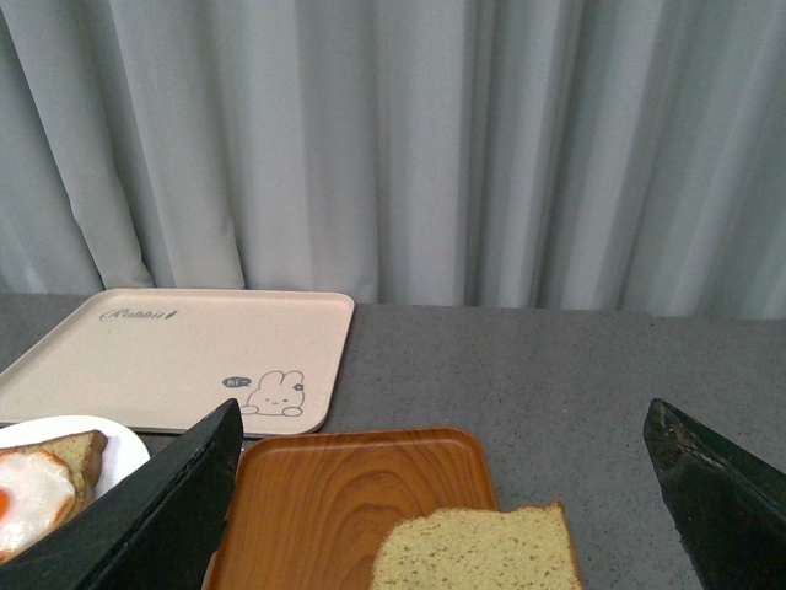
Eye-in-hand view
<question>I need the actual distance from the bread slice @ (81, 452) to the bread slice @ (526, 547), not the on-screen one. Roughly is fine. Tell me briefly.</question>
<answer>Straight line: 14 inches.</answer>
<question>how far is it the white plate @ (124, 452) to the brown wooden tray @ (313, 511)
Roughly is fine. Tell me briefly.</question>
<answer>Estimated: 7 inches.</answer>
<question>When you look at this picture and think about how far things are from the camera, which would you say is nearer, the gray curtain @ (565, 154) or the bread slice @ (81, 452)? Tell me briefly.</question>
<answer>The bread slice is closest.</answer>
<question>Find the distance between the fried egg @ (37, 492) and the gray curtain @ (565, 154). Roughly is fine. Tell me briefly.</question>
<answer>Just about 25 inches.</answer>
